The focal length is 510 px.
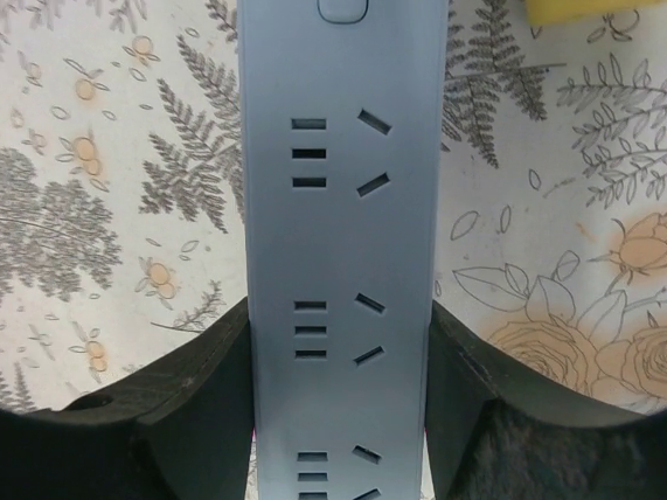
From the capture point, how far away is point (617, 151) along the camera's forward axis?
0.145m

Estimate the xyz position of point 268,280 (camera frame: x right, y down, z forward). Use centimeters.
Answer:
(-1.5, 0.7, 11.8)

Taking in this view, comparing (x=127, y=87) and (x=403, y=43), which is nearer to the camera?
(x=403, y=43)

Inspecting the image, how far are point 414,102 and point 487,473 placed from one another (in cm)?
7.4

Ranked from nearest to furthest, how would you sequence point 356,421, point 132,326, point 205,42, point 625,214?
point 356,421 → point 625,214 → point 205,42 → point 132,326

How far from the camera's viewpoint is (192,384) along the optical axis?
0.084 m

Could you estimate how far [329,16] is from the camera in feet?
0.340

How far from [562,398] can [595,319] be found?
0.098 m

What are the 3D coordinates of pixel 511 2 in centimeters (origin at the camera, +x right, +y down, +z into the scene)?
(5.1, -7.1, 14.3)

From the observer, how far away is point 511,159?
156mm

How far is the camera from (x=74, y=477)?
1.96 inches

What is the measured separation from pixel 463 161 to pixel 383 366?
0.243ft

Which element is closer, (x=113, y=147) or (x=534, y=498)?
(x=534, y=498)

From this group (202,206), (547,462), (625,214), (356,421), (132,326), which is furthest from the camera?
(132,326)

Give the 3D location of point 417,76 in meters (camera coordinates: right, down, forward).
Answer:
(0.018, -0.037, 0.107)

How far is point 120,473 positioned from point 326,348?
0.070 metres

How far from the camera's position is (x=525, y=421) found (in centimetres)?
6.1

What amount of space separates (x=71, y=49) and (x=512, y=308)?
0.193 m

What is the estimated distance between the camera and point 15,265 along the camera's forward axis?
245 millimetres

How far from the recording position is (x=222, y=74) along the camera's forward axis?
0.590 ft

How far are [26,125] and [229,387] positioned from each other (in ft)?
0.591

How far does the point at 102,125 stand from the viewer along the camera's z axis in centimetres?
20.4

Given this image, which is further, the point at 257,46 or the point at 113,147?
the point at 113,147
